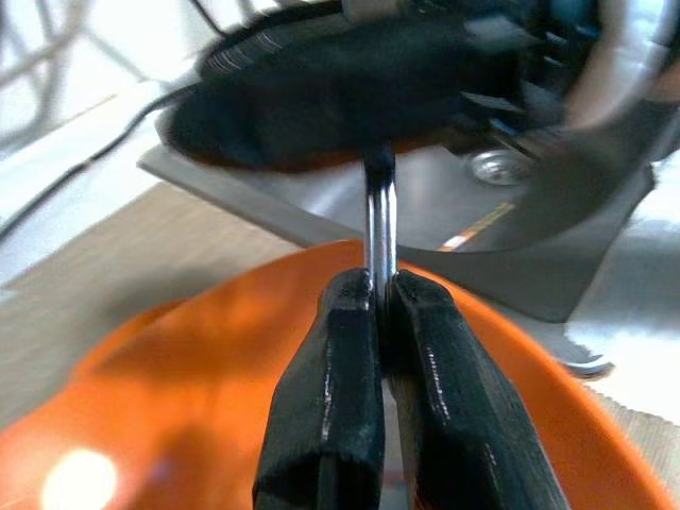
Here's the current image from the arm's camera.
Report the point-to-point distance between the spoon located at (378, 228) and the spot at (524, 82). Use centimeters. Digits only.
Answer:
4.2
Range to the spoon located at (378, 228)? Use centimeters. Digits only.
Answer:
10.0
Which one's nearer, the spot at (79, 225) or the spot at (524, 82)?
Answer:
spot at (524, 82)
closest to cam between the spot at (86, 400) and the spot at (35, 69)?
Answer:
spot at (86, 400)
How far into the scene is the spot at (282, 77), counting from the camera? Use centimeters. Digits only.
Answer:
7.6
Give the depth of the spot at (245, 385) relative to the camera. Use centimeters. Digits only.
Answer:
18.8
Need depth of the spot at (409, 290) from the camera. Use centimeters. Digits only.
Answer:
8.6
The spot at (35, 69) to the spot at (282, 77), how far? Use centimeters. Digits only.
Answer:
43.6
